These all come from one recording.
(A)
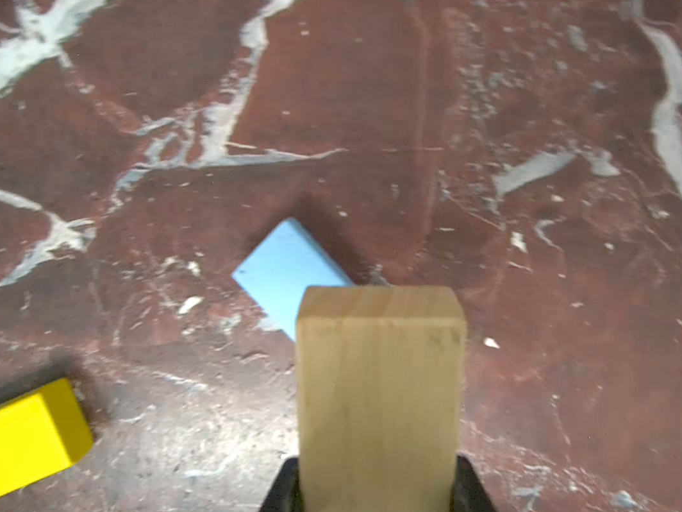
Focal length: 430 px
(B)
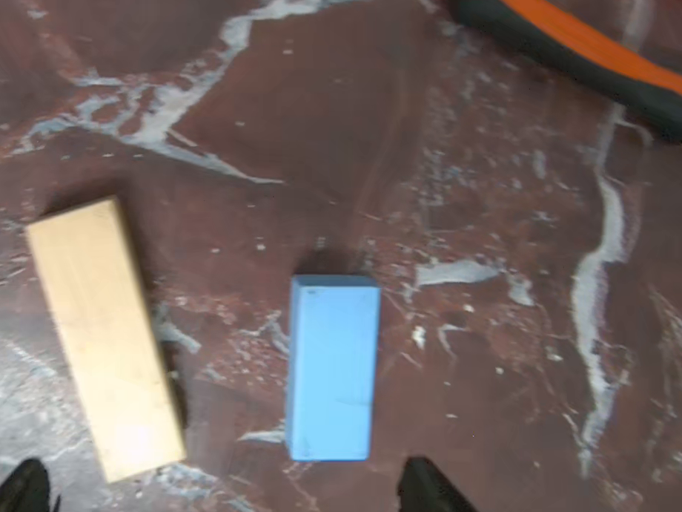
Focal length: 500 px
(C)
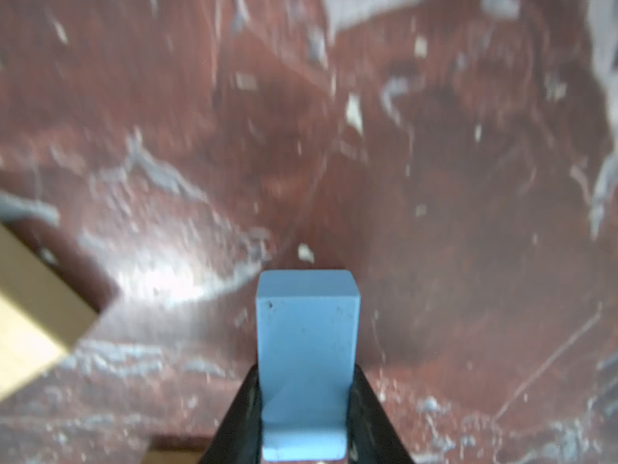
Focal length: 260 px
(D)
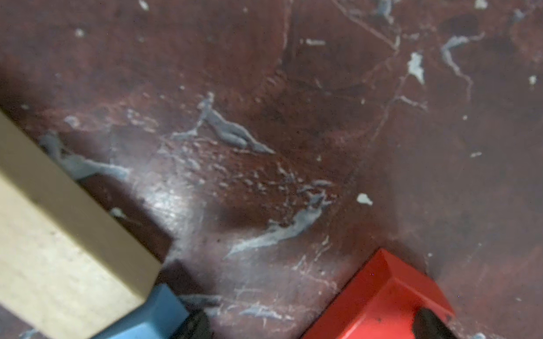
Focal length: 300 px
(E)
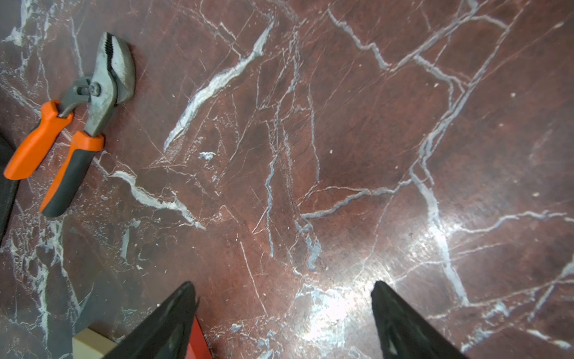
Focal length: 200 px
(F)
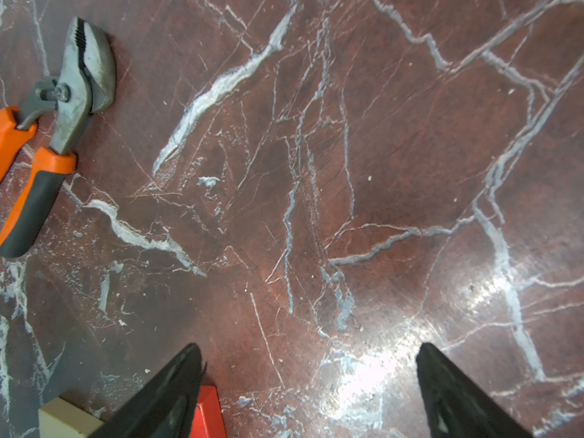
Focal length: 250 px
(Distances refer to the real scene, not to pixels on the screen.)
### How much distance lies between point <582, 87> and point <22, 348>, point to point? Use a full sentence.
The straight-line distance between point <582, 87> and point <22, 348> is 17.8 inches.

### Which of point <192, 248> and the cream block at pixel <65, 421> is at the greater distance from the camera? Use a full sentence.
Between the cream block at pixel <65, 421> and point <192, 248>, the one that lies farther from the camera is the cream block at pixel <65, 421>.

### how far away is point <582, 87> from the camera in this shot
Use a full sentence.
From the lens, point <582, 87> is about 3.6 inches away.

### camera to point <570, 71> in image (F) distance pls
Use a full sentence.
Measured from the camera, point <570, 71> in image (F) is 3.6 inches away.

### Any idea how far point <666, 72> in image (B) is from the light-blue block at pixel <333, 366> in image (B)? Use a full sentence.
The distance from point <666, 72> in image (B) to the light-blue block at pixel <333, 366> in image (B) is 6.5 inches.

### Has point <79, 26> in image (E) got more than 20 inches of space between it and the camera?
No

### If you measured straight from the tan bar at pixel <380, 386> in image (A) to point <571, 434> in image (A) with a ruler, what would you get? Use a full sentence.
distance from the tan bar at pixel <380, 386> in image (A) to point <571, 434> in image (A) is roughly 5.7 inches

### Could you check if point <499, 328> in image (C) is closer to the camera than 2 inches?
No

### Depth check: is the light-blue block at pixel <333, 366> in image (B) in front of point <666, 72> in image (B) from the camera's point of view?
Yes

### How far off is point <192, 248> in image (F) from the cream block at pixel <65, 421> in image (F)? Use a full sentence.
The distance of the cream block at pixel <65, 421> in image (F) from point <192, 248> in image (F) is about 8.0 inches.

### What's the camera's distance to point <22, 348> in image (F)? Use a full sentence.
Point <22, 348> in image (F) sits 10.4 inches from the camera.

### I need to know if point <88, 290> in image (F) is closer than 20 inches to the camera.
Yes

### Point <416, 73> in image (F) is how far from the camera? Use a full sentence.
Along the camera's viewing axis, point <416, 73> in image (F) is 4.4 inches out.

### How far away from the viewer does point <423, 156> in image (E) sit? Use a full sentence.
Point <423, 156> in image (E) has a depth from the camera of 4.8 inches.

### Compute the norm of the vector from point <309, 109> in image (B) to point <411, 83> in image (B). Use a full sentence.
distance from point <309, 109> in image (B) to point <411, 83> in image (B) is roughly 1.5 inches

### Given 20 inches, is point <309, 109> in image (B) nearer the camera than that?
Yes

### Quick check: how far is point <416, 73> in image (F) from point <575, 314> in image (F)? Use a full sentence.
From point <416, 73> in image (F) to point <575, 314> in image (F) it is 4.9 inches.

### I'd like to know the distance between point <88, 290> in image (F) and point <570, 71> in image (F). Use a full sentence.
The estimated distance from point <570, 71> in image (F) to point <88, 290> in image (F) is 12.9 inches.

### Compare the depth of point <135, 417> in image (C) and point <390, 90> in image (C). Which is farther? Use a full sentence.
Between point <390, 90> in image (C) and point <135, 417> in image (C), the one that lies farther from the camera is point <135, 417> in image (C).

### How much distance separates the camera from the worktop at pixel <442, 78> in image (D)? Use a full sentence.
The estimated depth of the worktop at pixel <442, 78> in image (D) from the camera is 3.1 inches.

